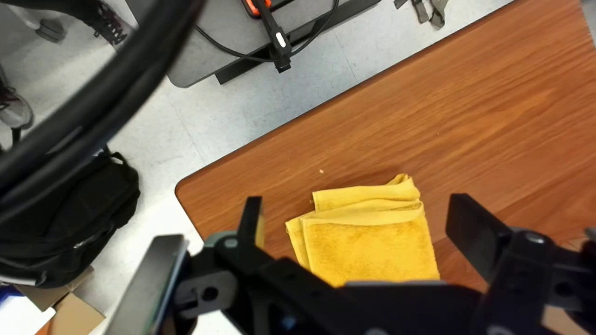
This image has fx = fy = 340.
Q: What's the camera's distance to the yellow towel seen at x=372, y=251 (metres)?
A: 0.483 m
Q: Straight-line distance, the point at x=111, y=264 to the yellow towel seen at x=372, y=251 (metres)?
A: 1.063 m
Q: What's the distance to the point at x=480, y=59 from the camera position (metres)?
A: 0.445 m
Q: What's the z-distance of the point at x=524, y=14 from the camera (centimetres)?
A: 43.7 cm
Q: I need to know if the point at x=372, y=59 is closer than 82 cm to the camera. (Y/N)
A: N
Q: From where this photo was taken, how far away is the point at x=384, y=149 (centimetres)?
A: 46.7 cm
